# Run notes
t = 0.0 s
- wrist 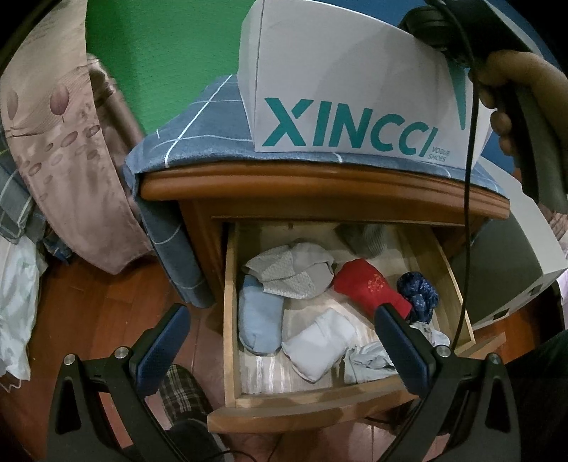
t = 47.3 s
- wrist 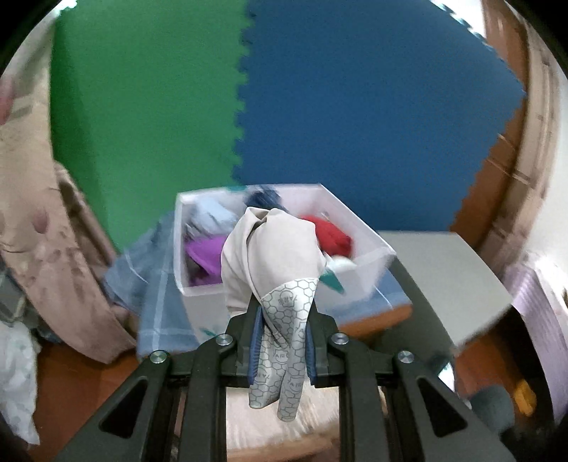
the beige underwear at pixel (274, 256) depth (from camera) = 0.117 m
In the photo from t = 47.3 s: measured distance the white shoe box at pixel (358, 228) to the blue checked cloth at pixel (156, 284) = 0.361 m
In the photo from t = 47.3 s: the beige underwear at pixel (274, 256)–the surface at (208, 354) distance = 0.063 m
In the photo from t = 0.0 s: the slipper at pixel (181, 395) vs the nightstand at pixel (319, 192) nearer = the nightstand
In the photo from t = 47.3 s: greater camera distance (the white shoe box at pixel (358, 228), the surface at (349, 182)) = the surface at (349, 182)
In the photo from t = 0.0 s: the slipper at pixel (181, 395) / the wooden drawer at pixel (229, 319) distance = 0.319 m
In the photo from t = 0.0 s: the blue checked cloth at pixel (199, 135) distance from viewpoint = 0.156 m
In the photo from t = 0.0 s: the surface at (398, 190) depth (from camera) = 0.164 m
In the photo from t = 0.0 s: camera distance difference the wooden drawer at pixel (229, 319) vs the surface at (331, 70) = 0.119 m
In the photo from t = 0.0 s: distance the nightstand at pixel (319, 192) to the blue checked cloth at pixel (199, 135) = 0.109 m
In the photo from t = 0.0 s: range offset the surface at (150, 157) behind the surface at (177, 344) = 0.049 m
